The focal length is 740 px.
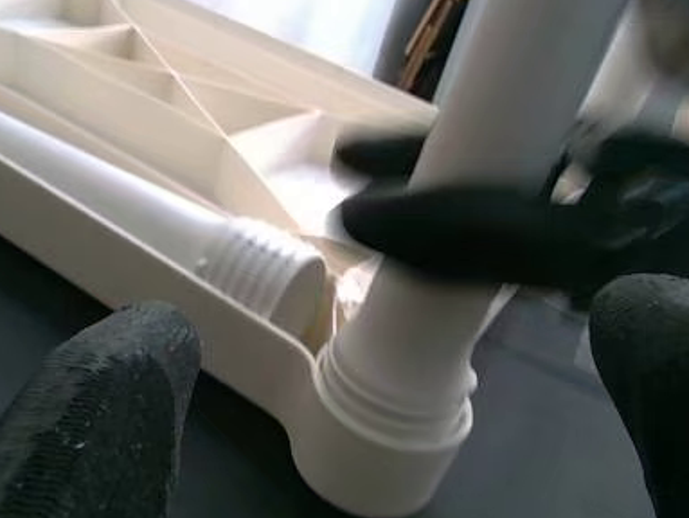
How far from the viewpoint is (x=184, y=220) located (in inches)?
10.86

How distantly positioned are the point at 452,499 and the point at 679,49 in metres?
0.168

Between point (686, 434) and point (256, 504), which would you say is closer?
point (686, 434)

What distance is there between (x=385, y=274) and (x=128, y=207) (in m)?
0.120

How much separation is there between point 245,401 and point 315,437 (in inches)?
1.65

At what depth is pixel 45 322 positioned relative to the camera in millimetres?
276

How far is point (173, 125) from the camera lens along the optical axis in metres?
0.398

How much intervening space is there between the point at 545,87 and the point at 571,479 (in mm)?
177

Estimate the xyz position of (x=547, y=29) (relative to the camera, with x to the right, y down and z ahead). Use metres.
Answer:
(0.050, -0.056, 0.175)

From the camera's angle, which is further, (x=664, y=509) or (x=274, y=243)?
(x=274, y=243)

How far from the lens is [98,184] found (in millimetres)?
290

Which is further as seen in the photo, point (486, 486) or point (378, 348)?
point (486, 486)

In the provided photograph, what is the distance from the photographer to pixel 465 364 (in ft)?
0.750

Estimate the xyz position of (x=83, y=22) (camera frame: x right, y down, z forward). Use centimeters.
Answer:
(-22.1, -20.1, 61.1)

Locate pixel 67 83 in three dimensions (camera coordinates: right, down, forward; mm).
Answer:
(-164, -104, 429)

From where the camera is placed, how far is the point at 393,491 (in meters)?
0.238

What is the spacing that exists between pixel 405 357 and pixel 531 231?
0.193 ft

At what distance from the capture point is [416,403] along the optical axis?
225mm

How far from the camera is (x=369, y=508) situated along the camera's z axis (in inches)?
9.47

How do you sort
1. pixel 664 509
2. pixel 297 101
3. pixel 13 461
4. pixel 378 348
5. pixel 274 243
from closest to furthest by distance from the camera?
pixel 13 461, pixel 664 509, pixel 378 348, pixel 274 243, pixel 297 101

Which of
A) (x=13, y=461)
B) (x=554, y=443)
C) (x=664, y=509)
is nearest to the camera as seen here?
(x=13, y=461)

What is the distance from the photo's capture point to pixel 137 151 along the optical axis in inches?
16.24

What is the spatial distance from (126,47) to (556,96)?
411 millimetres
